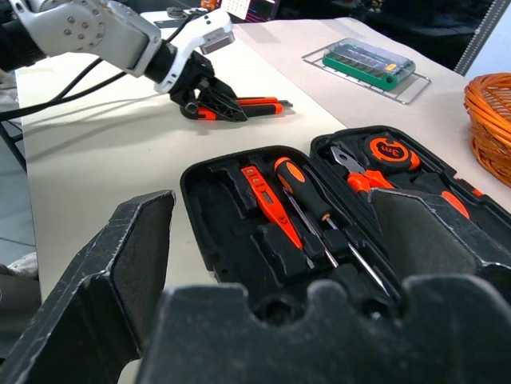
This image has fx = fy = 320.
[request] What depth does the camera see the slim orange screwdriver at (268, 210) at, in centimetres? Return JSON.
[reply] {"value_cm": 27.7}
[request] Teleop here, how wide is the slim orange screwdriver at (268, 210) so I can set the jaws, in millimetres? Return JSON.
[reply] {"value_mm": 19}
